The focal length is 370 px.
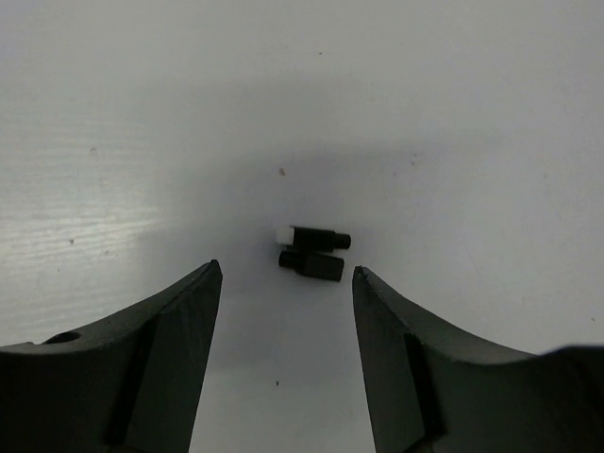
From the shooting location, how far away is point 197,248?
0.19m

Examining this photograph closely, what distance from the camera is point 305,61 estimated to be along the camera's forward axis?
200mm

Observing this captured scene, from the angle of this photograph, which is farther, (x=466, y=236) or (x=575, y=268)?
(x=575, y=268)

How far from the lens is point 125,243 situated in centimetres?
17.8

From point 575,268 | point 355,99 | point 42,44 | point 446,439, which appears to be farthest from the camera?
point 575,268

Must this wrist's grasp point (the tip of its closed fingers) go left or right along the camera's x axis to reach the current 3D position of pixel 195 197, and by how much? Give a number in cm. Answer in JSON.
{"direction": "left", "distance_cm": 4.7}

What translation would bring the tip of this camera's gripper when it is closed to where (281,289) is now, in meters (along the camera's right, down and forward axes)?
(-0.004, 0.015, 0.051)

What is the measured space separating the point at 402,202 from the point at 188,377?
0.16 meters

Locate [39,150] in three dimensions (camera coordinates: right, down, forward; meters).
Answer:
(-0.119, -0.036, 0.166)

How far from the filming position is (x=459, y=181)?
23.1 centimetres

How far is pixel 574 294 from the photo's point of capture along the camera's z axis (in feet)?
0.86

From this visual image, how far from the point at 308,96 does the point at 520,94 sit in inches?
5.83

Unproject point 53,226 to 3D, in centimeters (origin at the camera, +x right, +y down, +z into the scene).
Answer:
(-11.4, -0.1, 16.9)

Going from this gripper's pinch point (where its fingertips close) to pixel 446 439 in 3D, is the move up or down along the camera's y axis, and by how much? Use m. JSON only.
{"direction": "down", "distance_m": 0.018}

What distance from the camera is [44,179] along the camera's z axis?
0.17 metres

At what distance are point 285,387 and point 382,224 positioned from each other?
0.352ft

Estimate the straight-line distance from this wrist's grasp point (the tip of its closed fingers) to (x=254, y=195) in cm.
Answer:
6.0

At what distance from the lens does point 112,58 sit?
173 millimetres

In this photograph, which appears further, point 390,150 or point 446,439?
point 390,150

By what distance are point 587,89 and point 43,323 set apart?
1.191 feet

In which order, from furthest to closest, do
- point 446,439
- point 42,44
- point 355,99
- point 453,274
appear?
1. point 453,274
2. point 355,99
3. point 42,44
4. point 446,439

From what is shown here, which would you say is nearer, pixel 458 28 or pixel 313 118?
pixel 313 118

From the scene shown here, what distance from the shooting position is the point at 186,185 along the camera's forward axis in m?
0.18

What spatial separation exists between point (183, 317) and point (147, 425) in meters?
0.03

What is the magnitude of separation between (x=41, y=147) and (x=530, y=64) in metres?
0.29

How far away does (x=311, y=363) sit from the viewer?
0.680ft

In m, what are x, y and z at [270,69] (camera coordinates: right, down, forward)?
(-0.016, -0.084, 0.195)
